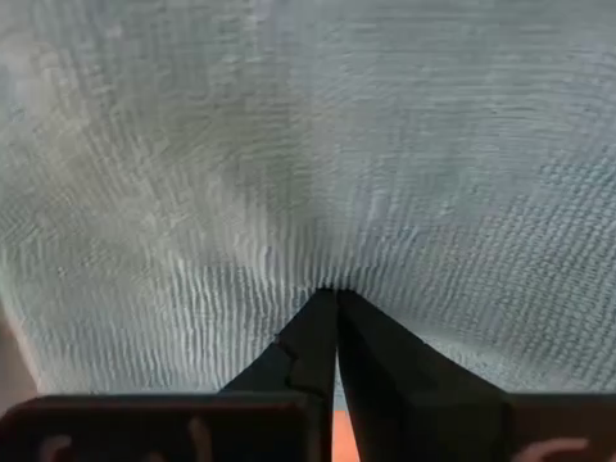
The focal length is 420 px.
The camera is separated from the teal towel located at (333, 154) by 8.9 cm.
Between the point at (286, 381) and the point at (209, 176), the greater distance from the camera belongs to the point at (209, 176).
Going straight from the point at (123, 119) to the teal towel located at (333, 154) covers 4.6 cm.
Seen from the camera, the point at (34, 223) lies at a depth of 10.4 cm.
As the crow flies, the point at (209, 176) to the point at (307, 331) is 4.1 cm.
